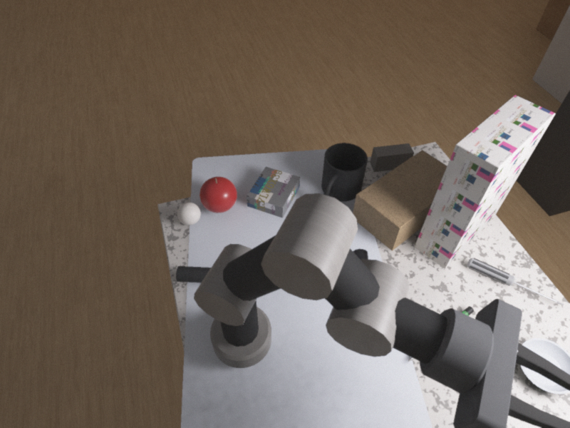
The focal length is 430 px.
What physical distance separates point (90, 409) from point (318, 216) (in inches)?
43.38

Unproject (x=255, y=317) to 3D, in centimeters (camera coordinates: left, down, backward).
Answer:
(3.8, 13.2, -55.4)

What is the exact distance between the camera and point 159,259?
1478 mm

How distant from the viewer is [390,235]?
2.341 feet

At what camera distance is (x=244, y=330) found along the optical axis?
0.553 meters

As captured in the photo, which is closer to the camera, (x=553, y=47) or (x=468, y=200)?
(x=468, y=200)

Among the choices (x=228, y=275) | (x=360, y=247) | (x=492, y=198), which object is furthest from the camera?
(x=360, y=247)

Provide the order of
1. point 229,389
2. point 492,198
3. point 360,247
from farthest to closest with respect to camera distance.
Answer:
point 360,247 > point 492,198 > point 229,389

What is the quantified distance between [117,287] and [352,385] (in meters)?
1.035

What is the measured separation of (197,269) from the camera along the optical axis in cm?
67.5

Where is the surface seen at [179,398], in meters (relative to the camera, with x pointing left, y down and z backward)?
(0.289, 0.506, -1.184)

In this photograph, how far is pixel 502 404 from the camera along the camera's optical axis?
1.216 feet

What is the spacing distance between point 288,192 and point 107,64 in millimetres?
1906

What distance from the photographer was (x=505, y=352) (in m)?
0.398

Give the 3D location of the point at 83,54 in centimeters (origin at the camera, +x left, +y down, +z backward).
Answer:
(108.5, -85.9, -232.3)

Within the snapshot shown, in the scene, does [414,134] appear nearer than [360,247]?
No

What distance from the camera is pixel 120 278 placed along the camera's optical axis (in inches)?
56.19

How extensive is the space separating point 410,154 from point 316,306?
366 millimetres

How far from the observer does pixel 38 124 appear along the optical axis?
193.9cm

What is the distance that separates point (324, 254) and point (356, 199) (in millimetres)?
402

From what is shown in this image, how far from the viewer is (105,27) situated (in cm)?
251.7

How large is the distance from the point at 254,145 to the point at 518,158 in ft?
4.462

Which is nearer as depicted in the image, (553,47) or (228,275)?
(228,275)
